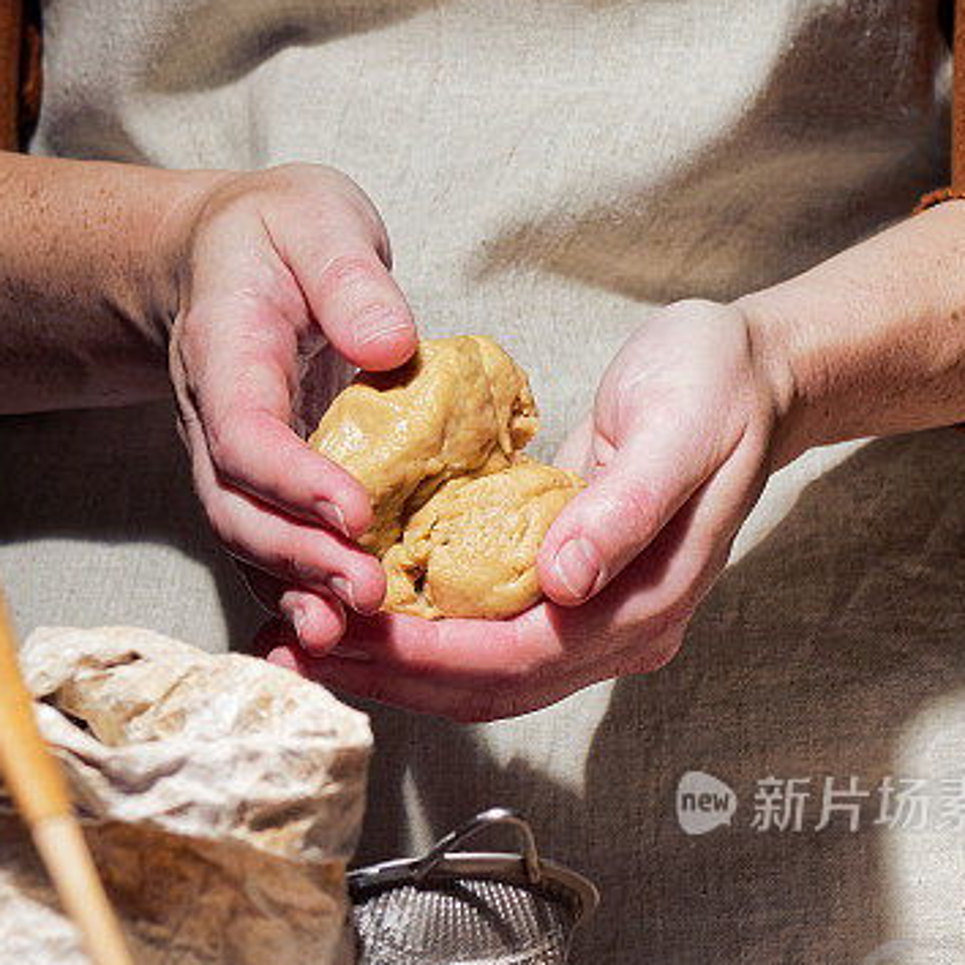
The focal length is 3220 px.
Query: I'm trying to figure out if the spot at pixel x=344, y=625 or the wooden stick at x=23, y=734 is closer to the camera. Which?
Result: the wooden stick at x=23, y=734
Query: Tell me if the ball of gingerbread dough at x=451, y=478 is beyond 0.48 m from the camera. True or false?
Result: true
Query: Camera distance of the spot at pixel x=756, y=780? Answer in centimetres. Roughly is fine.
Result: 112 cm
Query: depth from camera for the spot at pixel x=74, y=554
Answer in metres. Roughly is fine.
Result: 1.16 m
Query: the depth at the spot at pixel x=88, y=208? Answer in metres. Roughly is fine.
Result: 1.05 m
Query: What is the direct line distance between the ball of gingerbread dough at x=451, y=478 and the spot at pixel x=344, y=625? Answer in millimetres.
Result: 70 mm
